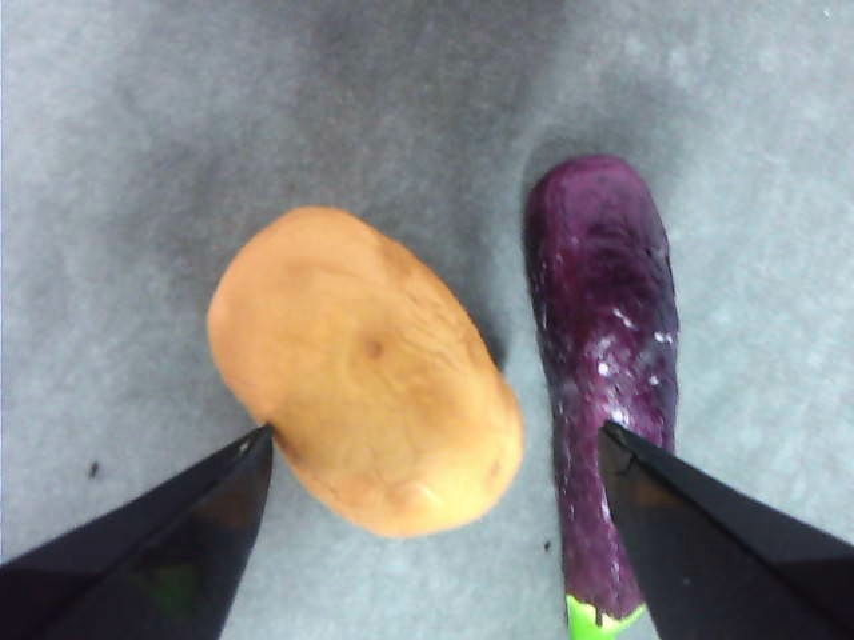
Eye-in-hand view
**Question:** Using column numbers that increase to the right, is the column of the potato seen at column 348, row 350 the smaller number compared with the eggplant?
[A] yes
[B] no
**Answer:** A

**Question:** If the gripper moves left in the camera's view, relative to the eggplant is it heading toward it or away from it?
[A] away from it
[B] toward it
**Answer:** A

